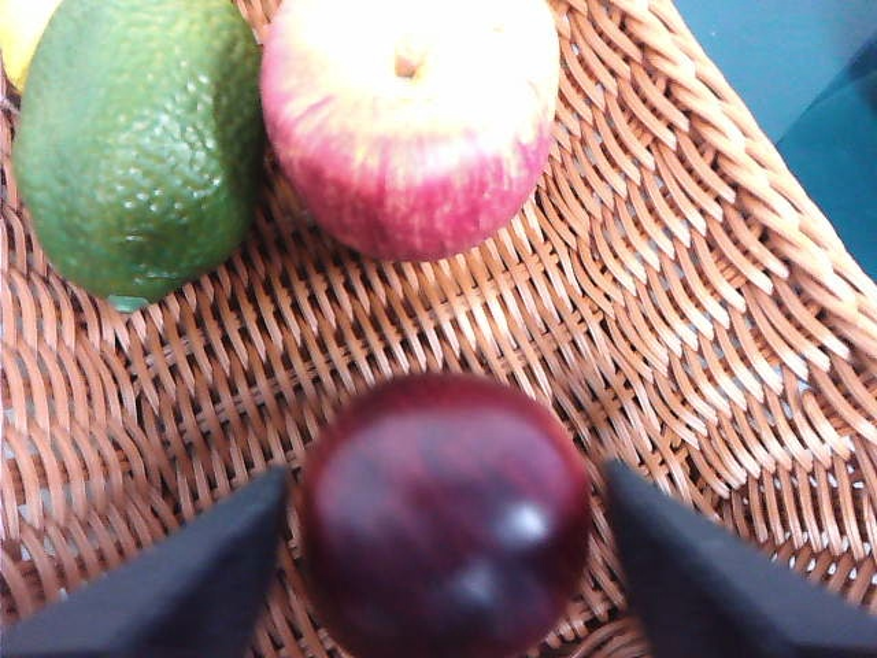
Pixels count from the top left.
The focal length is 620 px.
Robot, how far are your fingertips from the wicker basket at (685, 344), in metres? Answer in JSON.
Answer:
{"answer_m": 0.077}
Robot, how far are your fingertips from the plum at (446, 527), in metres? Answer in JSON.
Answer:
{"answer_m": 0.016}
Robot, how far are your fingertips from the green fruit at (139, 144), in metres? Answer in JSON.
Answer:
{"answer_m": 0.099}
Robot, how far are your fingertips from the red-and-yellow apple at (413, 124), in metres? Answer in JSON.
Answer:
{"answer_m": 0.072}
